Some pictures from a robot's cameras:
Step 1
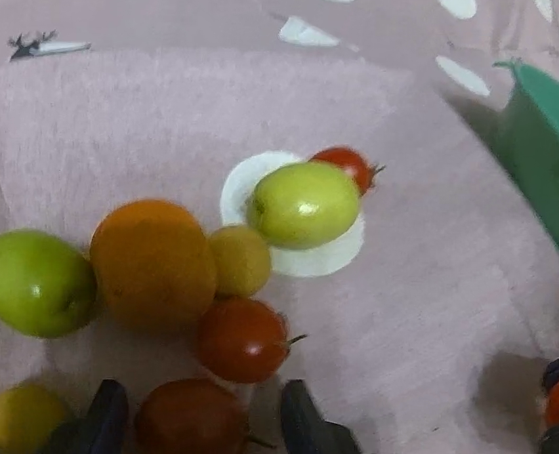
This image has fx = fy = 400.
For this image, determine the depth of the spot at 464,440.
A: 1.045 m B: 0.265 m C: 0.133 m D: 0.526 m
C
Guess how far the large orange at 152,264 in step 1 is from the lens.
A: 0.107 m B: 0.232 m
A
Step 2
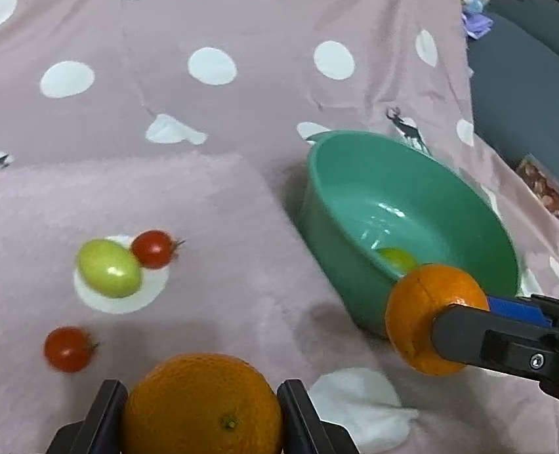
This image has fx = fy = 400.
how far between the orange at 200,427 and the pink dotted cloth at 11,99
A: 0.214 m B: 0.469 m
B
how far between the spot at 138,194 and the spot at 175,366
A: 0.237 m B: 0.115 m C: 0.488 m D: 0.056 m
A
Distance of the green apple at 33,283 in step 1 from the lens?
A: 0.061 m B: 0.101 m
B
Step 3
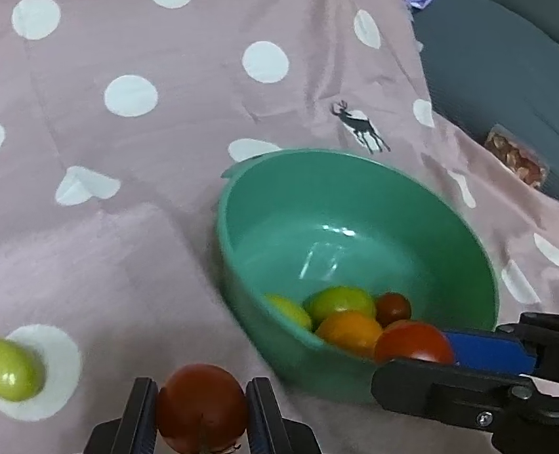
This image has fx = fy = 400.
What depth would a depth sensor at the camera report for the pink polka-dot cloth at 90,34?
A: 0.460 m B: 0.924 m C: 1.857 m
A
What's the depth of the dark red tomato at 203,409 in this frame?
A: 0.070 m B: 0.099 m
B
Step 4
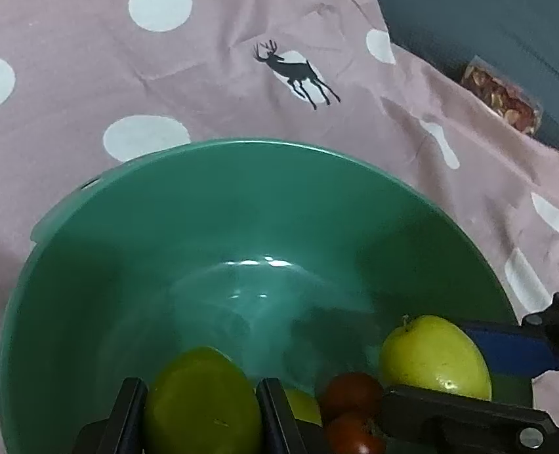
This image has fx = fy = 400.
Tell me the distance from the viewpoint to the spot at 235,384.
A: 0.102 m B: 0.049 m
A
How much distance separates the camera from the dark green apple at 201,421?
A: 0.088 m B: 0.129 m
A
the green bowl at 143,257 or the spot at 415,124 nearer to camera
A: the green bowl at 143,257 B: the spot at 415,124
A
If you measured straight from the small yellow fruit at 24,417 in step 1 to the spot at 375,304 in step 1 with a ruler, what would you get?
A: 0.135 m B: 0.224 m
A
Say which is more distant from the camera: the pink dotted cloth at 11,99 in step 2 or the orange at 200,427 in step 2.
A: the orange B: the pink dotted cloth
B
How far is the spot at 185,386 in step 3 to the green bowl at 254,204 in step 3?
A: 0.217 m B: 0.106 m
A
